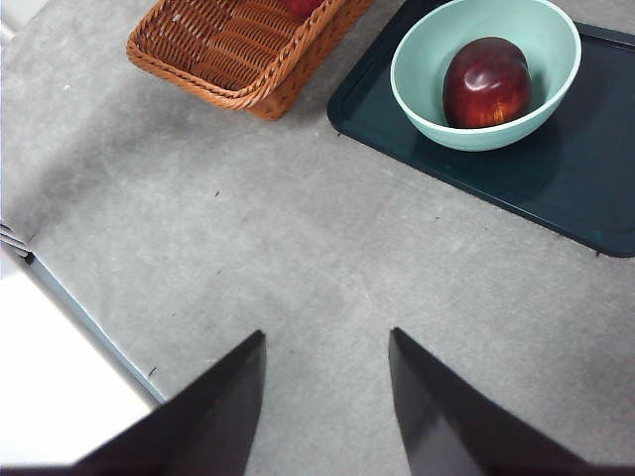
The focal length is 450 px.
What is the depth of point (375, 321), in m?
0.311
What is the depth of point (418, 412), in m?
0.094
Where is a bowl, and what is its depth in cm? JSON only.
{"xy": [534, 25], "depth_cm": 31.5}
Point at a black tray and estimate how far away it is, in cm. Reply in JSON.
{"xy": [566, 178], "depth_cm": 30.6}
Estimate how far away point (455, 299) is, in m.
0.300
